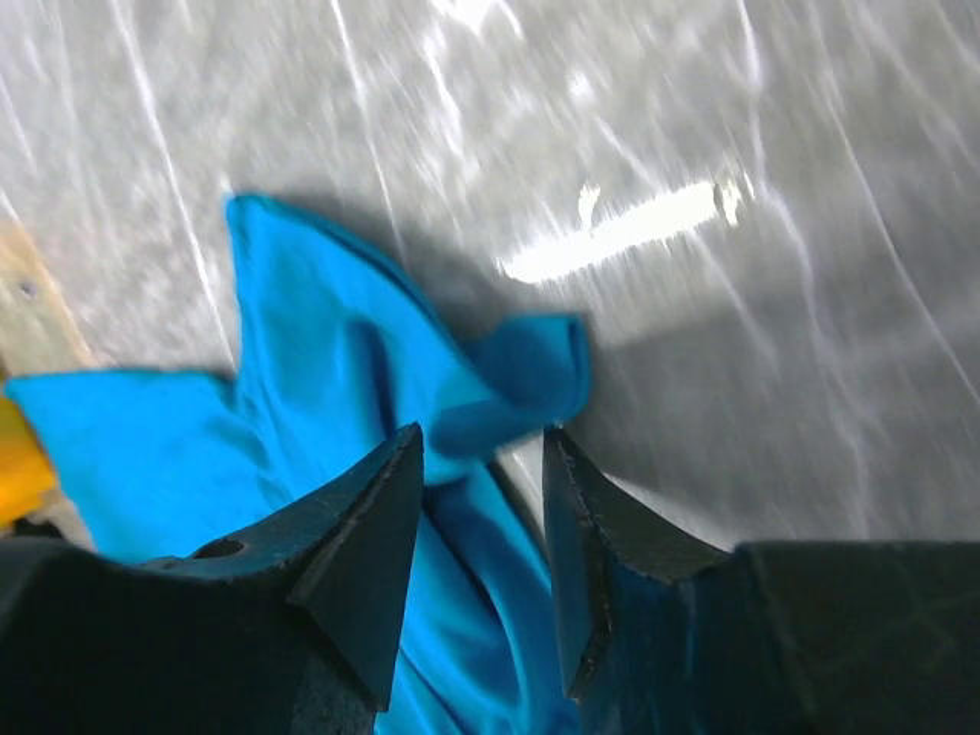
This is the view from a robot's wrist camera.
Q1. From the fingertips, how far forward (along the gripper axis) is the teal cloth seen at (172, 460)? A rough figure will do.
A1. Roughly 8 cm.

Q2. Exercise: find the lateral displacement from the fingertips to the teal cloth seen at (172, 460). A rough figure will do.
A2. Left 17 cm.

